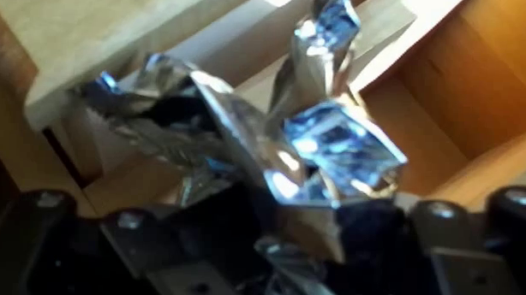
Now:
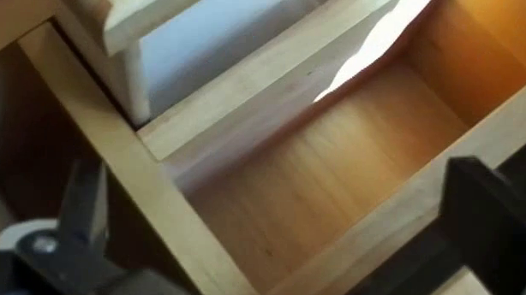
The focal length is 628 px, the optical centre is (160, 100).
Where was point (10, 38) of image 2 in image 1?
out of view
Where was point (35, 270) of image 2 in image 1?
on the gripper
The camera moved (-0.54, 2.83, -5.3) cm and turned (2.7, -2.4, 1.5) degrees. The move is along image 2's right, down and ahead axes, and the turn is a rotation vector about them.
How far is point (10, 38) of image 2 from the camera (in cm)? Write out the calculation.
In image 1: out of view, so can't triangulate
Depth by eye ≈ 29.1 cm
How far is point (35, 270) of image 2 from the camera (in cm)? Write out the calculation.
In image 1: it moves with the camera, so can't triangulate
Depth by eye ≈ 10.8 cm
